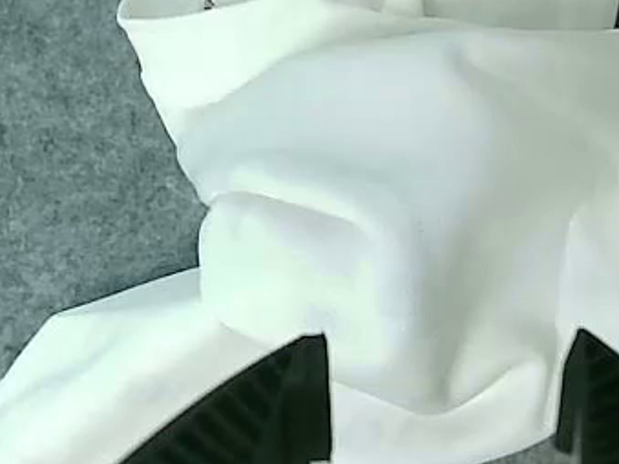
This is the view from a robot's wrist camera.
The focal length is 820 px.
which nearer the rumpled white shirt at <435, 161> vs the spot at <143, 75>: The rumpled white shirt at <435, 161>.
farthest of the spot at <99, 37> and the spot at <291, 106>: The spot at <99, 37>.
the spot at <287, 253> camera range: 8.0 inches.
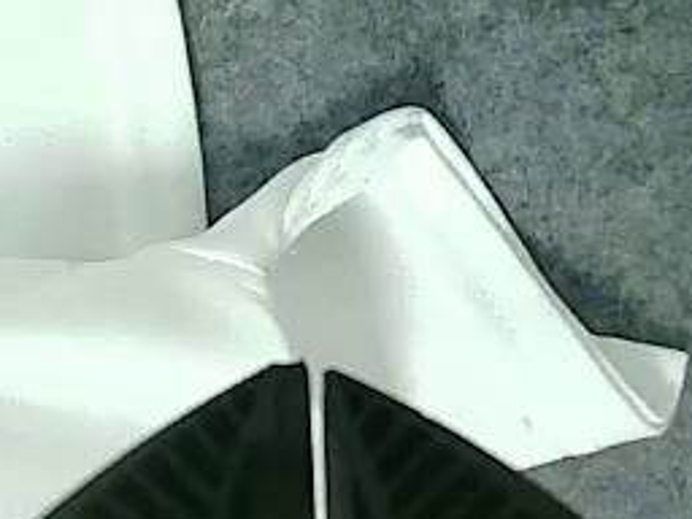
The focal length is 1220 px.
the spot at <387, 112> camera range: 8.9 inches.
